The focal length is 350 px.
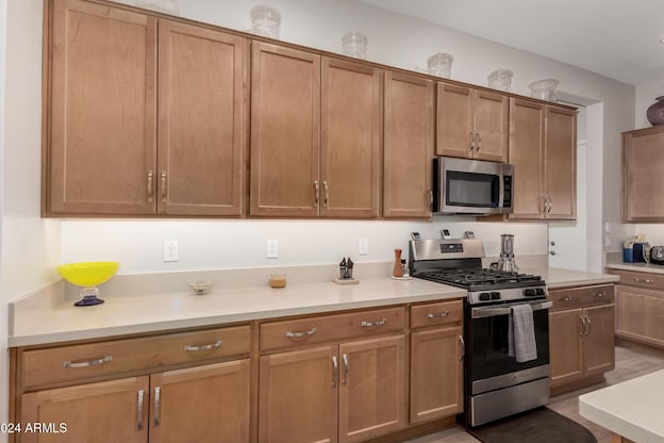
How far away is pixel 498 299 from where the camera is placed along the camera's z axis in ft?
7.68

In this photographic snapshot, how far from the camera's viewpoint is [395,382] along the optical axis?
82.3 inches

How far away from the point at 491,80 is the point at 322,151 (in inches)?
74.8

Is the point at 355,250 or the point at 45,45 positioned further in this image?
the point at 355,250

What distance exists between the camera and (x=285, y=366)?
5.94 feet

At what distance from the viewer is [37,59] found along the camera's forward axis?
159 cm

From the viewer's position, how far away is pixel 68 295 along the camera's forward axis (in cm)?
191

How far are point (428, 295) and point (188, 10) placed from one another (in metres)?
2.31

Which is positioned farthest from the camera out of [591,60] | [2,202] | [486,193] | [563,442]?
[591,60]

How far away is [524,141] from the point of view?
3.01 metres

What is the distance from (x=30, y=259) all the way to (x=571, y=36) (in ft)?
14.1

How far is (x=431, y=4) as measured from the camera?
2.73 meters

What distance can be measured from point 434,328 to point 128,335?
168cm

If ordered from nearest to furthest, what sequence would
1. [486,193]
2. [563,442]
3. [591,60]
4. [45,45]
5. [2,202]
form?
[2,202] < [45,45] < [563,442] < [486,193] < [591,60]

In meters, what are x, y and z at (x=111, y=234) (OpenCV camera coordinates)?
(-1.26, 0.08, 2.02)

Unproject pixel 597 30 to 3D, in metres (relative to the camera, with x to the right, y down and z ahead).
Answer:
(2.33, -1.67, 3.09)

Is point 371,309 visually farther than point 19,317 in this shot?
Yes

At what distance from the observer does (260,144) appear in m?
2.07

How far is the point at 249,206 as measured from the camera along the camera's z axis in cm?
205

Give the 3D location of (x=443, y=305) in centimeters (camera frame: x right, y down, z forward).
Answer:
(70, 53, 223)

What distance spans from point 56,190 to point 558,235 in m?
4.92

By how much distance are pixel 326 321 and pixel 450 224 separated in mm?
1655

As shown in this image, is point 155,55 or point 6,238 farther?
point 155,55
